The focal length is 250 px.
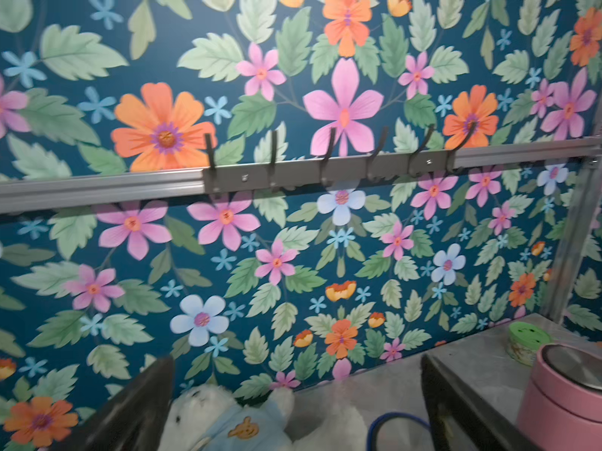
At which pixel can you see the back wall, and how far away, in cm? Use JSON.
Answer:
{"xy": [303, 253], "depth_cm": 43.3}

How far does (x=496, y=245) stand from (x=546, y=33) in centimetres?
37.8

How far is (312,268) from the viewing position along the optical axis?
17.56 inches

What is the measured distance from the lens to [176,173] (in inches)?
12.73

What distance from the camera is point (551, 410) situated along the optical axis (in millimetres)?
247

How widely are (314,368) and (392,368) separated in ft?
0.540

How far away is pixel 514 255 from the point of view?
59.2 cm

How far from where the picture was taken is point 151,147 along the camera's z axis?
0.326 m

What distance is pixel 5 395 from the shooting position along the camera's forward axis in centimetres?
36.0

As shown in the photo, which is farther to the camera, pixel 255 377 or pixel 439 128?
pixel 255 377

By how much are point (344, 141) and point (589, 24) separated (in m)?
0.512

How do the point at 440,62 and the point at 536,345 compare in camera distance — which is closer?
the point at 440,62

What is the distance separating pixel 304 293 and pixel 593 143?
64.8 cm

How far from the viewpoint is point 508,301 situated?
0.633m

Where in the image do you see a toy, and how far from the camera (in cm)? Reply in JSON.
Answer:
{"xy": [226, 422], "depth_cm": 33.7}

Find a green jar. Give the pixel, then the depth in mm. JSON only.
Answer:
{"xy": [524, 344], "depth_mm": 508}

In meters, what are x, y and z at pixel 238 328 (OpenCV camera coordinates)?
(-0.109, 0.167, 0.437)

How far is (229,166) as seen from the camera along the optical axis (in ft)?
1.094

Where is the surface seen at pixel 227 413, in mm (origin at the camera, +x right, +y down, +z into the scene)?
(-102, 245, 350)

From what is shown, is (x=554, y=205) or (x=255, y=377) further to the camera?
(x=554, y=205)
